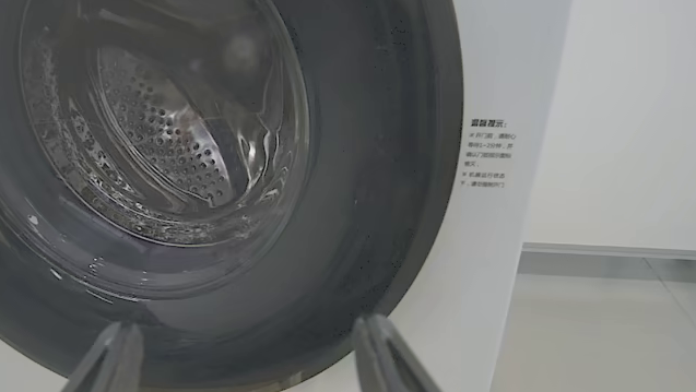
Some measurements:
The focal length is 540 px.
Q: how much farther is the spot at pixel [692, 169] compared to the spot at pixel [167, 274]
A rough figure will do.
A: 574 millimeters
Q: Depth comparison between the perforated drum seen at [164, 134] and the spot at pixel [391, 55]: which is farther?
A: The perforated drum seen at [164, 134]
Q: distance from the perforated drum seen at [164, 134] to the spot at pixel [167, 274]? A rough figure will do.
A: 123 millimeters
Q: which is nearer, the spot at pixel [167, 225] or the spot at pixel [427, 106]
A: The spot at pixel [427, 106]
Q: How far is the spot at pixel [228, 234] from me, looking through this camera? A rough figure will do.
A: 455 millimeters
Q: Camera-to-spot at pixel [129, 132] range? A rough figure will do.
A: 444 millimeters
